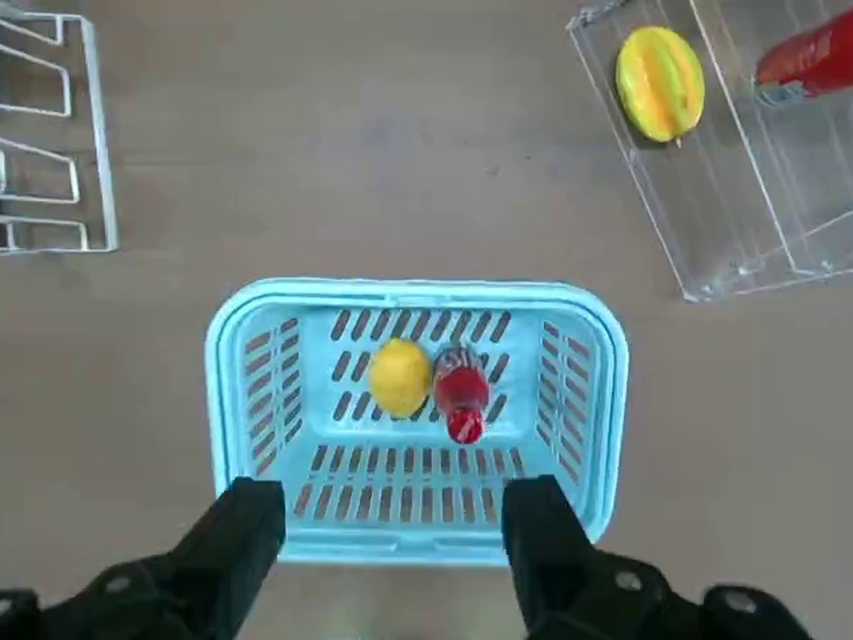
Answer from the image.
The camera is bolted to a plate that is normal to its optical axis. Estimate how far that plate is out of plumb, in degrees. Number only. 79
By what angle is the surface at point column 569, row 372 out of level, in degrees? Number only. 84
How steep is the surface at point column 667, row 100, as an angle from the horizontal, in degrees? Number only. 53
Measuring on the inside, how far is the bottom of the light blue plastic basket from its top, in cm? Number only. 17.8
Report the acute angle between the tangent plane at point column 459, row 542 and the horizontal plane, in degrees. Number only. 67
